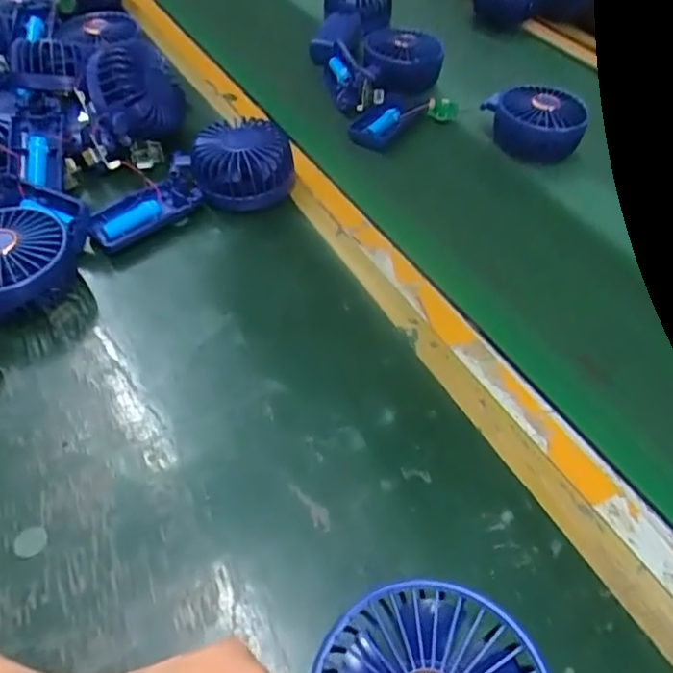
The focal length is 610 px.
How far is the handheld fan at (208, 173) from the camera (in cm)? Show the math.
Edges: (89, 220), (293, 159)
Actual size ≈ 17.5 cm
Apparent size = √((293 − 89)² + (220 − 159)²) = 213 px
Depth = focal length × actual size ÷ apparent size = 610 × 17.5 ÷ 213 = 50.1 cm
